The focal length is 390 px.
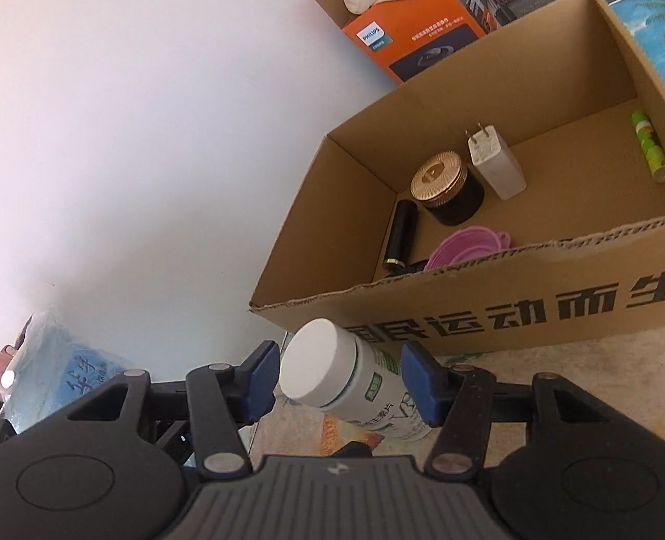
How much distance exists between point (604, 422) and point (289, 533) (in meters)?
0.065

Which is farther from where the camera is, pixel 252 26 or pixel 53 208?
pixel 252 26

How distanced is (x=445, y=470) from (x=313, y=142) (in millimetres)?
1168

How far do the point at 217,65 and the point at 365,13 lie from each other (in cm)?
53.0

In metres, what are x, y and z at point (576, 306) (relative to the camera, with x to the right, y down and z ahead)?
(0.120, 0.019, 0.164)

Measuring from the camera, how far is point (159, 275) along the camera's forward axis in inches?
31.55

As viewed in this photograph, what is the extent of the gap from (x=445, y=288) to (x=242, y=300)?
2.601 ft

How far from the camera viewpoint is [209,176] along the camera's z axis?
916mm

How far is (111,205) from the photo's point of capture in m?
0.747

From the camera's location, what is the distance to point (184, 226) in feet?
2.807

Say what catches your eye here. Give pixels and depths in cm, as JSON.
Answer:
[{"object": "green stick", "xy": [649, 147], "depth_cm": 19.5}, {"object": "white charger", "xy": [494, 162], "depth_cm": 28.3}, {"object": "gold-lidded jar", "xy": [444, 185], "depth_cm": 31.5}, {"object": "cardboard box", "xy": [530, 304], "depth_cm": 17.5}, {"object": "black tube", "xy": [399, 234], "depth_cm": 37.4}]

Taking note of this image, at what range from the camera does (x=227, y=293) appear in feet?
2.964

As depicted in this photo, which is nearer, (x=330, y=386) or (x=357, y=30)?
(x=330, y=386)

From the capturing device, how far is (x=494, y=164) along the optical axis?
284 millimetres

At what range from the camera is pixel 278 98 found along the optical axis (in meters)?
1.085

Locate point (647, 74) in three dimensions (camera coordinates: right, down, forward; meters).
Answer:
(0.153, -0.094, 0.124)

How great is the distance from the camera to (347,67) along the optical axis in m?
1.293

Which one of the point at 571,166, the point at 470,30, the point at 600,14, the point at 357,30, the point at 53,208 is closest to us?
the point at 600,14
